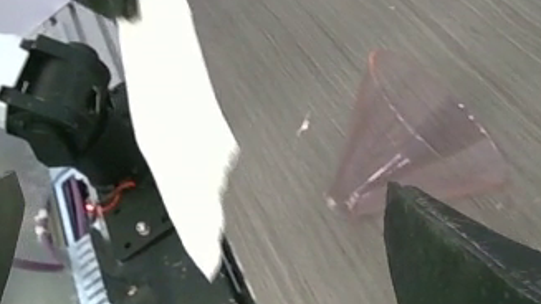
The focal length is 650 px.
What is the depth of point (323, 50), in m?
0.562
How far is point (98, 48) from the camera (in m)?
0.740
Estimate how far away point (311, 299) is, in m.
0.442
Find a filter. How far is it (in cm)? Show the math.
Position in the image: (412, 136)
Endpoints: (349, 127), (506, 174)
Span in the image = √((506 − 349)² + (174 − 127)²) = 164 px
Actual span ≈ 12.0 cm
Distance from the camera = focal length × actual span ÷ span in the image = 650 × 12.0 ÷ 164 = 47.6 cm
